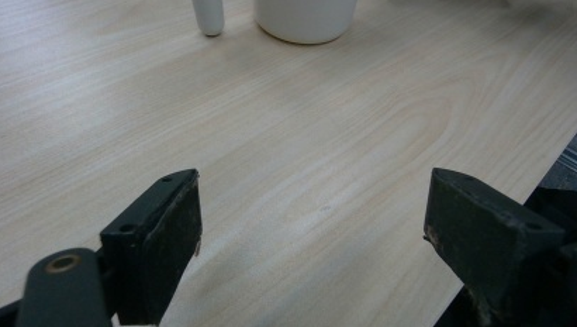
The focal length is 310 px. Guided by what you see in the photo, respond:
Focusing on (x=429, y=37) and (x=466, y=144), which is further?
(x=429, y=37)

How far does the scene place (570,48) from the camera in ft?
0.75

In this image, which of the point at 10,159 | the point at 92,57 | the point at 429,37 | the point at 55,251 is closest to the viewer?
the point at 55,251

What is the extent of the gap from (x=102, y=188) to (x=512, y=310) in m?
0.15

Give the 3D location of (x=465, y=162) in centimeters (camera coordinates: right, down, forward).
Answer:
(9.1, 0.0, 15.6)

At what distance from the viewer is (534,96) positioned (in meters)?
0.19

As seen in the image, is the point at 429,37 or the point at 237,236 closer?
the point at 237,236

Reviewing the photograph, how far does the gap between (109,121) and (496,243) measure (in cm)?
16.7

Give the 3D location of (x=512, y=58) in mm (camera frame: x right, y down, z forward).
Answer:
(161, -75, 216)

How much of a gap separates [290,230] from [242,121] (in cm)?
6.5

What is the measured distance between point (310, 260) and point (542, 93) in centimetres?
19.0

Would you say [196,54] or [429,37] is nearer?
[196,54]

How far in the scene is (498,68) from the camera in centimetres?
20.7

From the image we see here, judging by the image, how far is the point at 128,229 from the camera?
0.06 meters

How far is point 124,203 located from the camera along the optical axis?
0.13 meters

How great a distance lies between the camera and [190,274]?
4.50 inches

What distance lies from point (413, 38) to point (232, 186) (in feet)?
0.57

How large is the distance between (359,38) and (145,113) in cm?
15.0

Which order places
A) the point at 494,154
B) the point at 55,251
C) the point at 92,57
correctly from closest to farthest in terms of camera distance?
the point at 55,251
the point at 494,154
the point at 92,57

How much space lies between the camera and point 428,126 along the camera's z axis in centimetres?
17.0

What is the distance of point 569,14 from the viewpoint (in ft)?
0.85

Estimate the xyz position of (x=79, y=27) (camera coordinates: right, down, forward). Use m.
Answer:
(-0.137, -0.089, 0.200)

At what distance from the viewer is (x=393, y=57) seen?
0.20 m
